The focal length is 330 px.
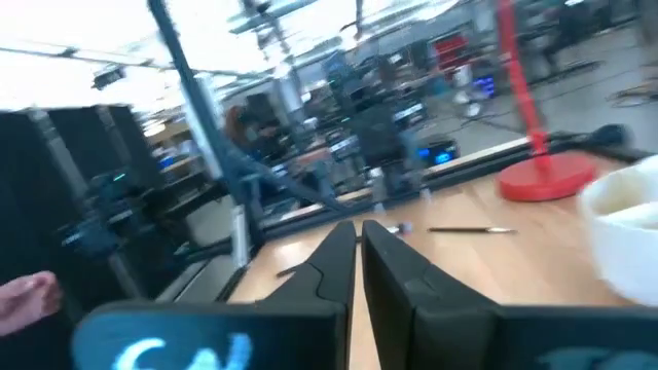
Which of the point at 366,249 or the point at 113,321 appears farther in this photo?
the point at 366,249

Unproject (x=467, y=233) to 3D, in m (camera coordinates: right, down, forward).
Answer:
(0.209, 0.071, 0.520)

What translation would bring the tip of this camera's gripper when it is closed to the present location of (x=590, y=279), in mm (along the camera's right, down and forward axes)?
(259, 77, 238)

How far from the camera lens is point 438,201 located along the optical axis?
683 millimetres

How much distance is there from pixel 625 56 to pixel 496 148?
416.0 centimetres

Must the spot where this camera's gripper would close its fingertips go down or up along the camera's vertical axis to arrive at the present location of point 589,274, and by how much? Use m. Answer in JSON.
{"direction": "down", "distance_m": 0.074}

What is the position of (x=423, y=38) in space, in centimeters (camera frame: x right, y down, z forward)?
(95.3, -156.8, 351.1)

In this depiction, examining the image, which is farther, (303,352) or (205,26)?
(205,26)

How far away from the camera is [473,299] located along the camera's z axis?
62mm

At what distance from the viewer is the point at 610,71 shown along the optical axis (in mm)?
3660

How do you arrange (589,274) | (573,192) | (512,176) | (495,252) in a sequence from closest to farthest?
(589,274) < (495,252) < (573,192) < (512,176)

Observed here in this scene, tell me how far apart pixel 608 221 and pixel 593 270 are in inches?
4.25

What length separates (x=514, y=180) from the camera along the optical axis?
58.9 cm

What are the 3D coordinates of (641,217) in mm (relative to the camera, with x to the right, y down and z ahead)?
(260, 25, 280)

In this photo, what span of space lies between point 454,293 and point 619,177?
0.394 metres

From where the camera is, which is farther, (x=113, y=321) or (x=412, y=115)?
(x=412, y=115)

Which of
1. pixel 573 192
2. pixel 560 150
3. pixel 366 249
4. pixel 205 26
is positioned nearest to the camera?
pixel 366 249

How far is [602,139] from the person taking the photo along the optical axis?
0.650 meters

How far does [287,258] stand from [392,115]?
1.102 feet

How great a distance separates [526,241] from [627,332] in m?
0.478

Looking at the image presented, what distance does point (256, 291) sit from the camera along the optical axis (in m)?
0.569

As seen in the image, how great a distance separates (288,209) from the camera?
87.6cm

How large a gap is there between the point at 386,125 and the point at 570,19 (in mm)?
4332

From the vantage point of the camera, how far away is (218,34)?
3.218m

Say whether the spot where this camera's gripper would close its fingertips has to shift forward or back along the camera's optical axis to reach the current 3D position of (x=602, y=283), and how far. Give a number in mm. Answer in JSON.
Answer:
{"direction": "forward", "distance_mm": 227}

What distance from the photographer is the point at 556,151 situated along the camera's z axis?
27.83 inches

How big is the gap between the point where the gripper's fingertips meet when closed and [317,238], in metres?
0.604
